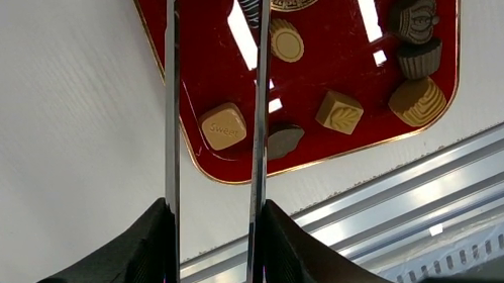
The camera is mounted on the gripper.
The chocolate near (418, 61) — how wide is it in reality, in cm? Digits only. -> 2.2
please estimate depth for the chocolate near (418, 61)
(Unit: cm) Digits only. -> 22.8
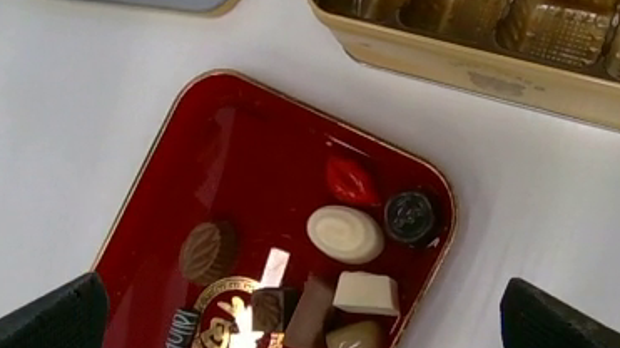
please estimate depth for the chocolate near (208, 250)
(Unit: cm) Digits only. -> 33.7
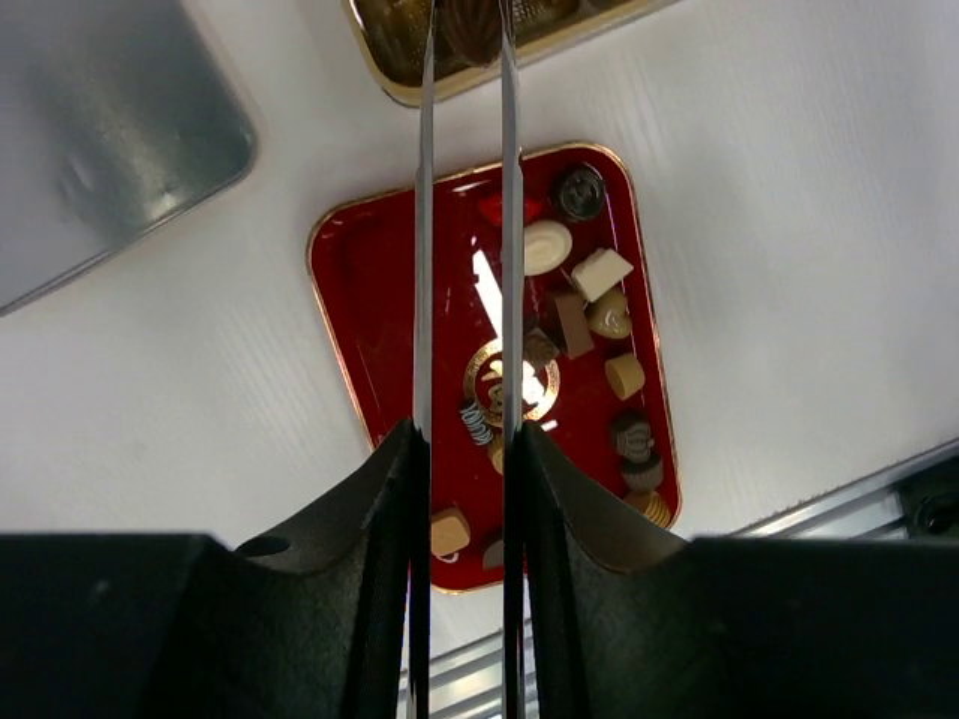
please estimate depth for the red tray
(Unit: cm) Digits only. -> 30.8
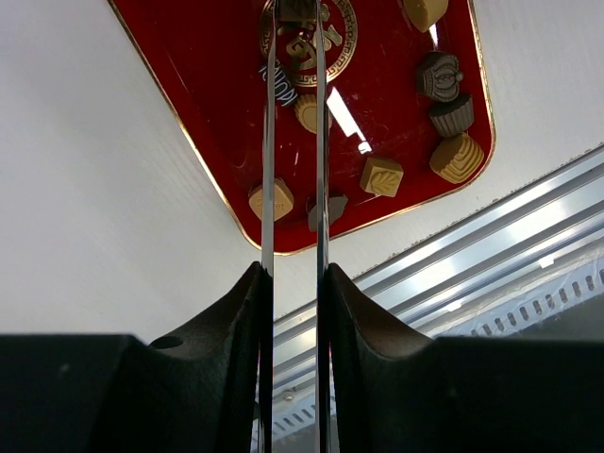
please estimate depth for the red tray
(Unit: cm) Digits only. -> 20.9
